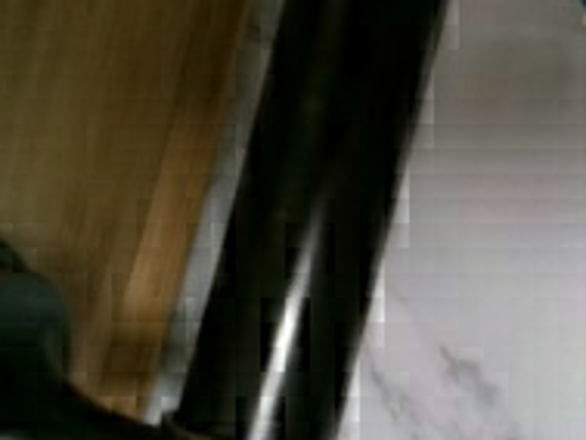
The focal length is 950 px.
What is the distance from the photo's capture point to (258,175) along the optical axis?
0.107m

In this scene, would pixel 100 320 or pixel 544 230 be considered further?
pixel 544 230

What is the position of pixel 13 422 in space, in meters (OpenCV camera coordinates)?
(-0.030, 0.022, 0.111)

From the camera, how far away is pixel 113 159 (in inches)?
6.21

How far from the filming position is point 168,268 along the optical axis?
193 millimetres

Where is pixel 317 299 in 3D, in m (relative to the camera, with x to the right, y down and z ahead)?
(0.003, 0.009, 0.106)

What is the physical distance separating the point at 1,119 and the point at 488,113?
0.108 m

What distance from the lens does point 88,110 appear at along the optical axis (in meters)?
0.145

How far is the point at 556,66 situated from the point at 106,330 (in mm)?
105

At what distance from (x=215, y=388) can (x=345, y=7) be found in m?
0.044

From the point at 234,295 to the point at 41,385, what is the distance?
0.085 ft

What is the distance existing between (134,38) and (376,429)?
95mm

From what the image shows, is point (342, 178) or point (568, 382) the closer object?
point (342, 178)

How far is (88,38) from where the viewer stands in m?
0.141

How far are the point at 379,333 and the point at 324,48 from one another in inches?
4.20

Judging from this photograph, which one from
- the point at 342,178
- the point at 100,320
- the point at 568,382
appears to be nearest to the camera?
the point at 342,178

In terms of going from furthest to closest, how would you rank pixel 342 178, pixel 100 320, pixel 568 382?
pixel 568 382
pixel 100 320
pixel 342 178

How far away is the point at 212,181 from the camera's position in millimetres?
205

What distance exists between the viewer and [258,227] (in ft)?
0.349

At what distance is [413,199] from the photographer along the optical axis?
8.00 inches

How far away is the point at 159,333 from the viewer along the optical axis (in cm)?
19.7

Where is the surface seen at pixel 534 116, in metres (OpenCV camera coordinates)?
(0.051, -0.022, 0.198)

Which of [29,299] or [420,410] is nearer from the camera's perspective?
[29,299]
